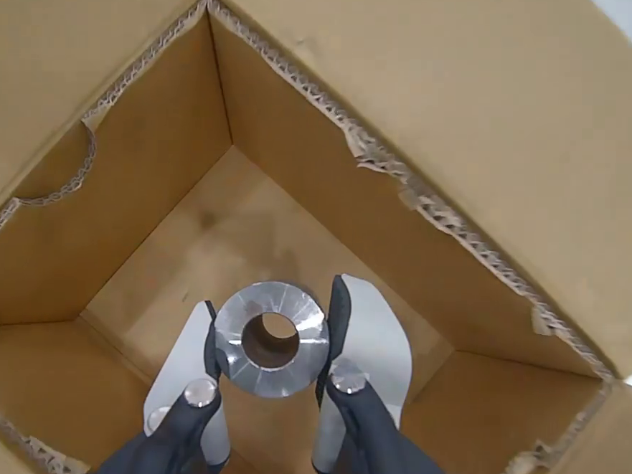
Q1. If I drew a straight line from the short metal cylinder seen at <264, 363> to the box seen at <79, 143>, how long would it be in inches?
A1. ~6.1 inches

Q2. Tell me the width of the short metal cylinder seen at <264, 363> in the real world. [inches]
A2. 1.4 inches, roughly.

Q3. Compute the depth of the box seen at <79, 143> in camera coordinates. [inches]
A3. That's 6.9 inches.

